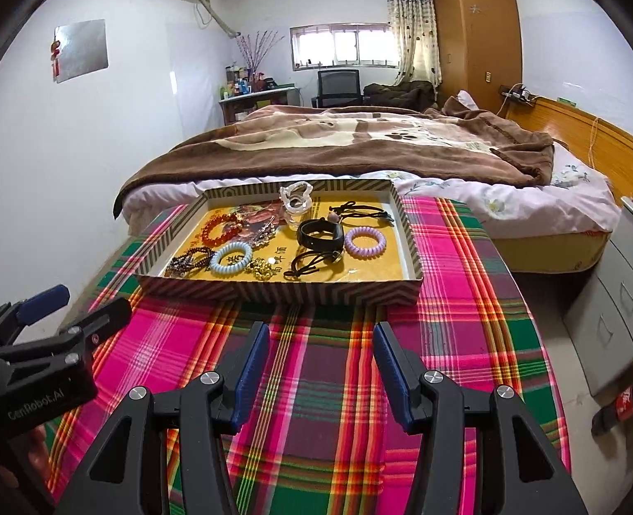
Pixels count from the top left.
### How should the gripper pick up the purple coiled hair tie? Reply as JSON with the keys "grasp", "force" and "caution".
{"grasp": "pinch one side of the ring between the jaws", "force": "light", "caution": "avoid snagging the accessories next to it"}

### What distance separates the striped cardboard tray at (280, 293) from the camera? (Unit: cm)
23.3 cm

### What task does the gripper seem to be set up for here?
Picking up or sorting bracelets and hair ties

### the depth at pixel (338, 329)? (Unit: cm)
22.0 cm

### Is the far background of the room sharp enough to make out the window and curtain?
Yes, both are clear

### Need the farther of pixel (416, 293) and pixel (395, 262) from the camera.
Pixel (395, 262)

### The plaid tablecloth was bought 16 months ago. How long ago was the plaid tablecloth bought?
16 months ago

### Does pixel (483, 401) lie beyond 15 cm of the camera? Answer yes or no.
No

